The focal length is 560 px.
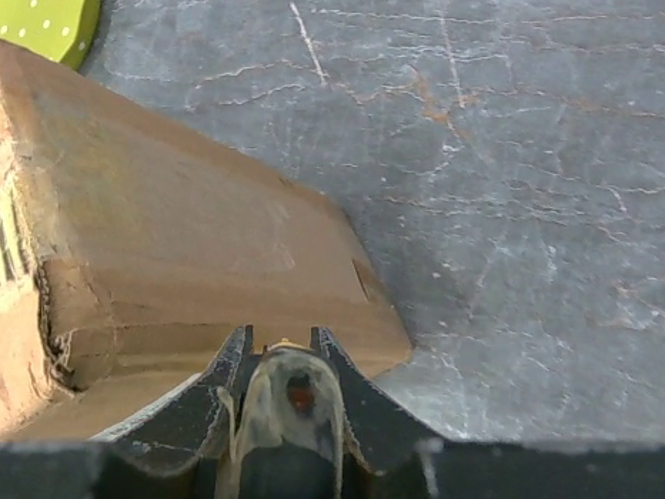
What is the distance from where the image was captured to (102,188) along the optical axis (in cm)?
14.3

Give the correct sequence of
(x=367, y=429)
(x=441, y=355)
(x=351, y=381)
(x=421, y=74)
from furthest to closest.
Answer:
(x=421, y=74) → (x=441, y=355) → (x=351, y=381) → (x=367, y=429)

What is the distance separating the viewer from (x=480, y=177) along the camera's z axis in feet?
0.986

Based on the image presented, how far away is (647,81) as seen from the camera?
273mm

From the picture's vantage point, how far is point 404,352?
11.39 inches

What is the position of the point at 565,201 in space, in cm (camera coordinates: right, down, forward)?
(11.4, -2.3, 28.1)

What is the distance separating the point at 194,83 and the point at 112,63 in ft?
0.309

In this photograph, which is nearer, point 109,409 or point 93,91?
point 109,409

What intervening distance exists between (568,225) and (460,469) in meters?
0.269

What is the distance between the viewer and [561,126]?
287 millimetres

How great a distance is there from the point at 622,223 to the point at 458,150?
88 mm

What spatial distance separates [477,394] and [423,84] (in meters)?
0.172

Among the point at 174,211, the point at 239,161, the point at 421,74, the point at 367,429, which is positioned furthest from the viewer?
the point at 421,74

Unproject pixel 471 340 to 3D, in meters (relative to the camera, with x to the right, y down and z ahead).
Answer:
(0.071, 0.047, 0.291)

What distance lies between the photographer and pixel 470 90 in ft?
1.016

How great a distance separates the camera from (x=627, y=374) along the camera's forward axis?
0.851 ft

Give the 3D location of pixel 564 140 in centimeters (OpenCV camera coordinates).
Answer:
(11.5, -5.4, 28.6)

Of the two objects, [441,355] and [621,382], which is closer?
[621,382]

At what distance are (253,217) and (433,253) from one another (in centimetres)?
12.5

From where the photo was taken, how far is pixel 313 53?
1.171 feet

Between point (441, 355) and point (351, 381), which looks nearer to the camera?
point (351, 381)

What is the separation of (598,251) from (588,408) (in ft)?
0.241

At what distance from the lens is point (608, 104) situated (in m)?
0.279
